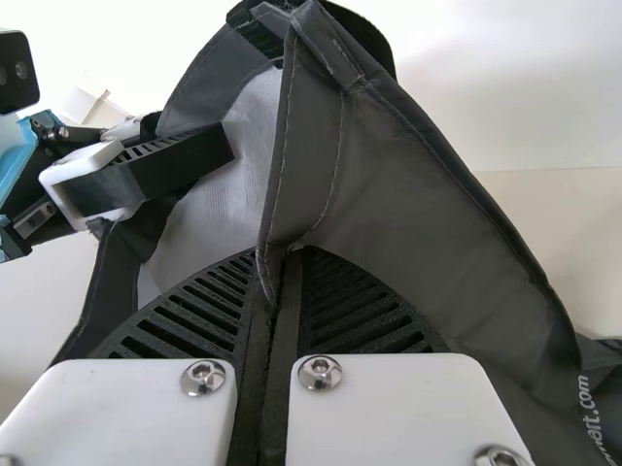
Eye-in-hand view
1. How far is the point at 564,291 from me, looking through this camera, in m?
about 0.372m
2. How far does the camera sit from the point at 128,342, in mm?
about 79mm
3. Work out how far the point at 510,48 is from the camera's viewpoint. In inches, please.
about 13.3in
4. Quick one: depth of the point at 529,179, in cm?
about 45.1cm
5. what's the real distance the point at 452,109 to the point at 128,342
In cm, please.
about 41.6cm
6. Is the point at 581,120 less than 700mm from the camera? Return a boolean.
true
